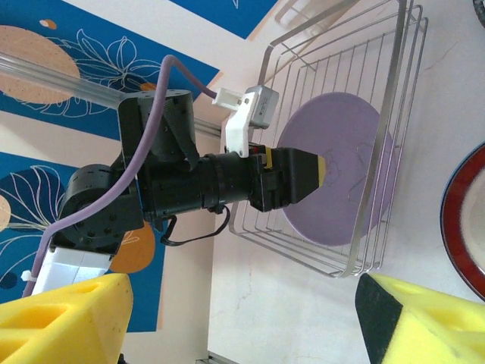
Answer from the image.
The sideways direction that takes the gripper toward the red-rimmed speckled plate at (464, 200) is right.
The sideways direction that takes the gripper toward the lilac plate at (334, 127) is right.
